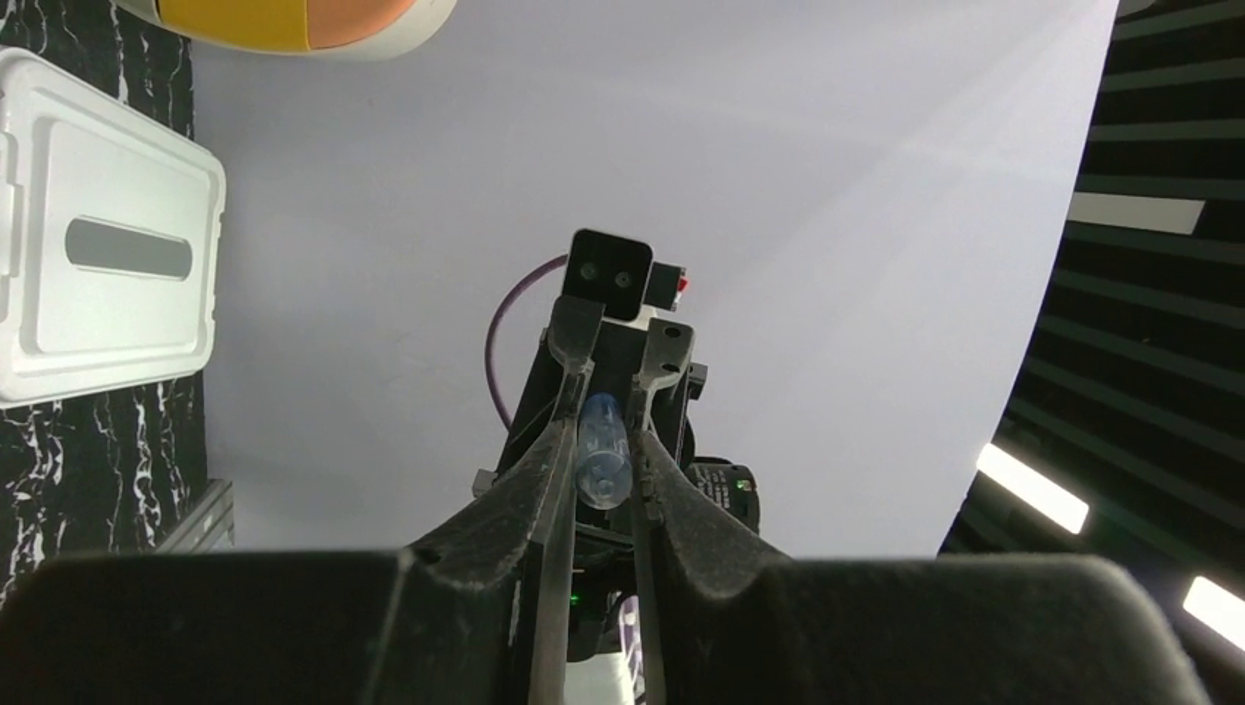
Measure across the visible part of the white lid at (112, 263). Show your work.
True size ~ 21.3 cm
Endpoints: (112, 99), (112, 387)
Size in the image = 387 - 99 = 288 px
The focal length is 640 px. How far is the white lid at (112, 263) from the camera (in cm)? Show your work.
Depth = focal length * true size / size in the image = 640 * 21.3 / 288 = 47.3 cm
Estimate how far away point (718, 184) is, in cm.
70.5
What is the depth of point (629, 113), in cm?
67.2
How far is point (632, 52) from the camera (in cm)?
65.4
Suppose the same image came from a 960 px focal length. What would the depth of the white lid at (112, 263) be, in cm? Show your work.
Depth = focal length * true size / size in the image = 960 * 21.3 / 288 = 71.0 cm
